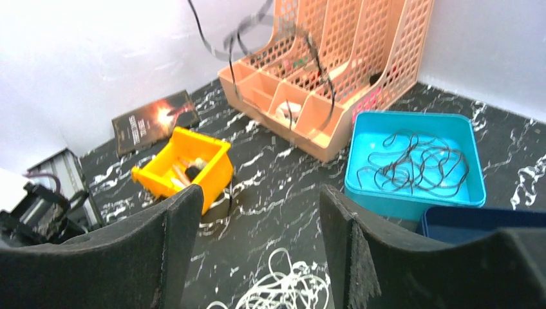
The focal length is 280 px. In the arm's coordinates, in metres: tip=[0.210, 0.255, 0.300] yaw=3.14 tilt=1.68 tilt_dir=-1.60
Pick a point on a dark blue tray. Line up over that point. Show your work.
Dark blue tray: pixel (454, 225)
Where the gripper would land: below the image
Gap right in the image ~ 0.219 m
Gap up in the image ~ 0.116 m
Image right, in the arm's axes = (cos(yaw), sin(yaw)) = (cos(3.14), sin(3.14)) = (-1.000, 0.002)
Image up, in the arm's axes = (-sin(yaw), cos(yaw)) = (-0.002, -1.000)
Move = gap right * image right + gap up * image up = 0.219 * (-1.000, 0.002) + 0.116 * (-0.002, -1.000) = (-0.219, -0.116) m
Goal = tip + move = (0.210, 0.255) + (-0.219, -0.116) = (-0.009, 0.139) m
Length of the move = sqrt((-0.219)**2 + (-0.116)**2) = 0.248 m
Lined up before the move (within 0.02 m)? 0.248 >= 0.02, so no
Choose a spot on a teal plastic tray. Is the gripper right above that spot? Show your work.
Teal plastic tray: pixel (402, 204)
Where the gripper would land: below the image
Gap right in the image ~ 0.152 m
Gap up in the image ~ 0.140 m
Image right, in the arm's axes = (cos(yaw), sin(yaw)) = (cos(3.14), sin(3.14)) = (-1.000, 0.002)
Image up, in the arm's axes = (-sin(yaw), cos(yaw)) = (-0.002, -1.000)
Move = gap right * image right + gap up * image up = 0.152 * (-1.000, 0.002) + 0.140 * (-0.002, -1.000) = (-0.152, -0.140) m
Goal = tip + move = (0.210, 0.255) + (-0.152, -0.140) = (0.058, 0.115) m
Length of the move = sqrt((-0.152)**2 + (-0.140)**2) = 0.207 m
Lined up (within 0.02 m)? 0.207 >= 0.02, so no
